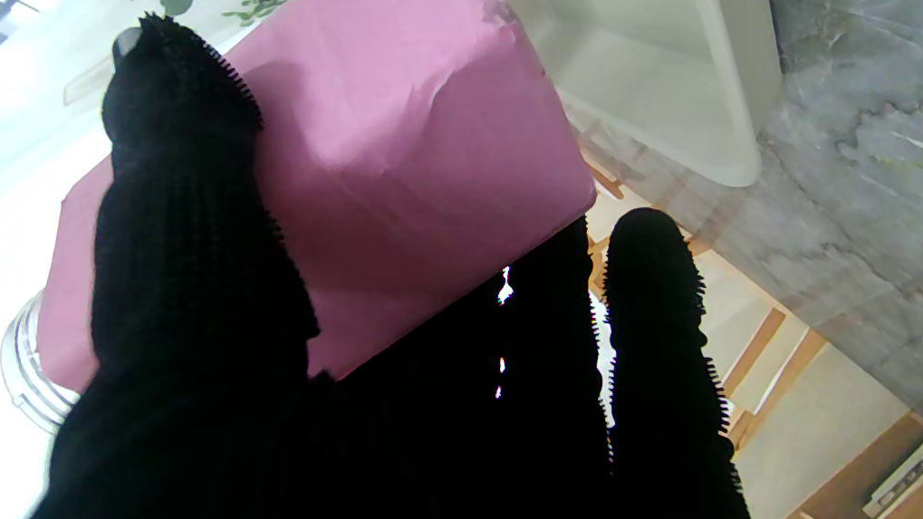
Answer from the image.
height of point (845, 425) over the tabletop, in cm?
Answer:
4.2
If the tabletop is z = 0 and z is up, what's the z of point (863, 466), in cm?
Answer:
5.6
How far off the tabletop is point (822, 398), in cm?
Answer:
3.8
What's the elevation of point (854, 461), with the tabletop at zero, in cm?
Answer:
5.8
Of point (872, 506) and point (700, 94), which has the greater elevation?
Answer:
point (872, 506)
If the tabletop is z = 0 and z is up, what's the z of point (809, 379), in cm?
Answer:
3.4
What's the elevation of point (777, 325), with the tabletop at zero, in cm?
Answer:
1.6
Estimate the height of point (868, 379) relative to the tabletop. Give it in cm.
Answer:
0.0
